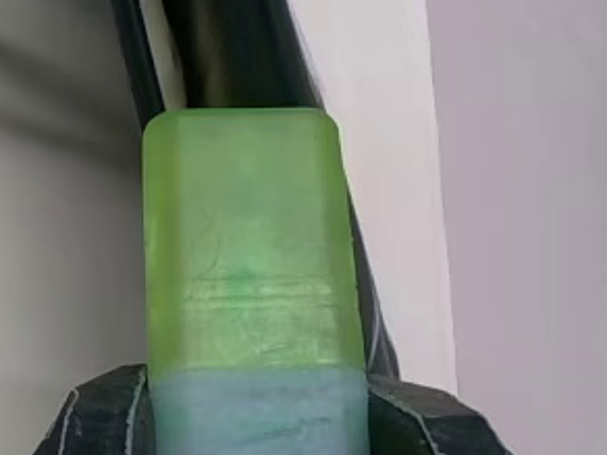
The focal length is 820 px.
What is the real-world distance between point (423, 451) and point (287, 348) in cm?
2.0

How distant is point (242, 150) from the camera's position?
0.100 metres

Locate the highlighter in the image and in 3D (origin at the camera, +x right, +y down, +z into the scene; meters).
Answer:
[244, 431], at (-0.006, 0.021, 0.085)

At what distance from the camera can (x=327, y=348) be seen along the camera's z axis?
91 millimetres

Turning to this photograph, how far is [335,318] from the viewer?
0.305ft

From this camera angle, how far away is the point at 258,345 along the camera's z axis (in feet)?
0.294

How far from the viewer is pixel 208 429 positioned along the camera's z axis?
8.4 centimetres

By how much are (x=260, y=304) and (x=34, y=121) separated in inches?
4.30

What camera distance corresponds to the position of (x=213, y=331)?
0.295ft

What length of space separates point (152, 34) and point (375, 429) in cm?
6.7

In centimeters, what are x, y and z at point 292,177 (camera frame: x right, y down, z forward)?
(-0.2, -0.6, 10.0)

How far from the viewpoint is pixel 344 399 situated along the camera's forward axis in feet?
0.289

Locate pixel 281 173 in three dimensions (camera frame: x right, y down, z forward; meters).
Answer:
(-0.003, -0.006, 0.100)

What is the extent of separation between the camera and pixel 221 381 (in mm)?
87

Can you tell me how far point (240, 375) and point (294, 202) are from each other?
2.2cm
